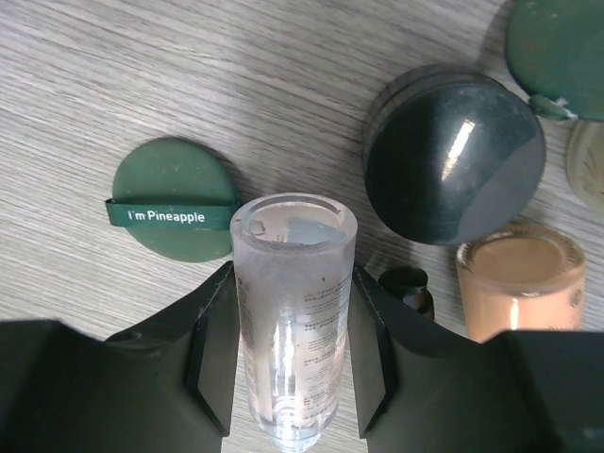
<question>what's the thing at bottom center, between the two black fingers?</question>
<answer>a clear bottle-like container</answer>
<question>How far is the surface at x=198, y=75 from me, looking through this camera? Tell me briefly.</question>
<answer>The camera is 0.120 meters from the surface at x=198, y=75.</answer>
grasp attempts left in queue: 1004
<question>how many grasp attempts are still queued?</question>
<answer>There are 1004 grasp attempts left in the queue.</answer>
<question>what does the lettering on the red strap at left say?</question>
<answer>strap is green; it says "I'm Pineapple"</answer>
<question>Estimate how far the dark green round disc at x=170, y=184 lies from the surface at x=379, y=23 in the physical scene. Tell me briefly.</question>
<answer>Looks like 0.087 meters.</answer>
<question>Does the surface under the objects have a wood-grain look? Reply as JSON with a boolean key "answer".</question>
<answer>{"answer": true}</answer>
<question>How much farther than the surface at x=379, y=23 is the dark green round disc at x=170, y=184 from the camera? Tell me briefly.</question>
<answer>Something like 0.026 meters.</answer>
